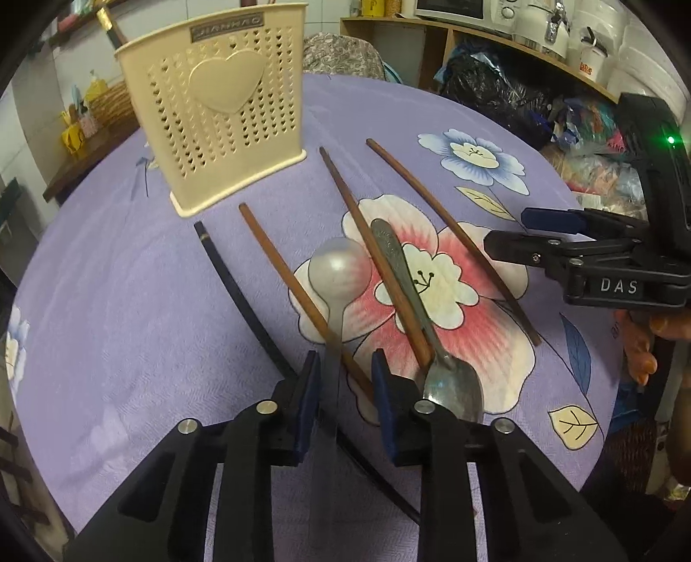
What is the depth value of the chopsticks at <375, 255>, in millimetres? About 157 millimetres from the camera.
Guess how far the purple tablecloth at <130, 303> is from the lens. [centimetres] Its depth is about 13.4 centimetres.
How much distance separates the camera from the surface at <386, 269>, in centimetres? The camera is 15.1 centimetres from the surface at <386, 269>.
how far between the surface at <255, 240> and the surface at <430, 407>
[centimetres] It comes to 14.3 centimetres.
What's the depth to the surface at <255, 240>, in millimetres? That's 165 millimetres.
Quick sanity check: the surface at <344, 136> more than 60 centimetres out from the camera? No.
